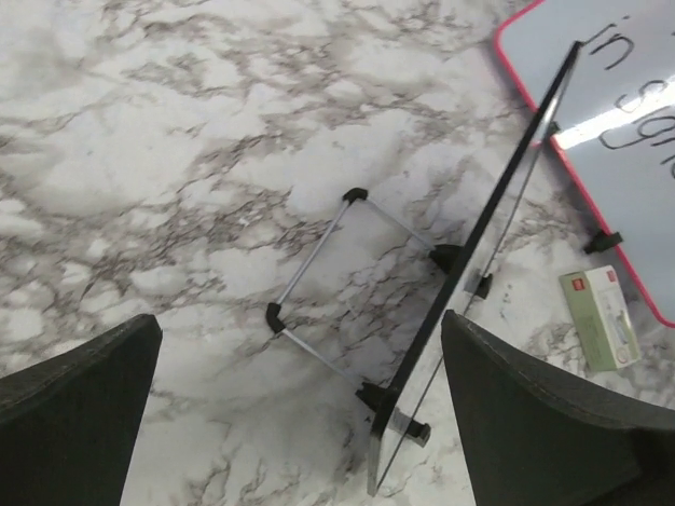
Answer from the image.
**Please tell me the depth of the small green box @ [591, 286] as seen from the camera. [inches]**
20.0

**How wide should I open the fingers to get around the small green box @ [591, 286]? [inches]**
2.3

**Tell me the actual length of the small green box @ [591, 286]. [inches]**
4.3

